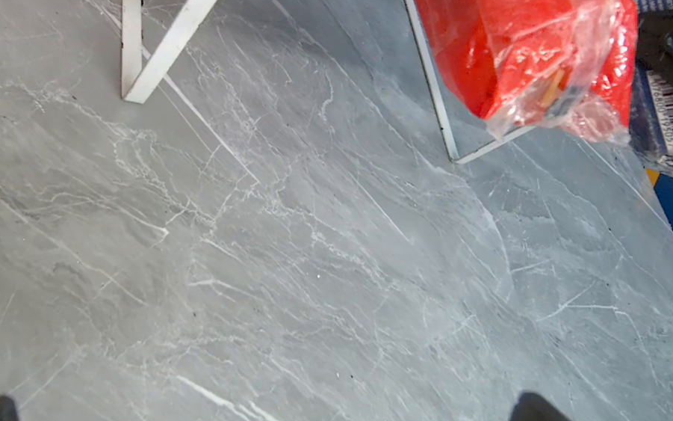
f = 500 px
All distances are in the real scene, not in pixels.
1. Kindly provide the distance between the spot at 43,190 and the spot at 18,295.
About 4.7 centimeters.
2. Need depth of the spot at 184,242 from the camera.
About 26.4 centimeters.
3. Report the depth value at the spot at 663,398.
About 53.0 centimeters.
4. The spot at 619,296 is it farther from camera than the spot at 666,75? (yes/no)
Yes.
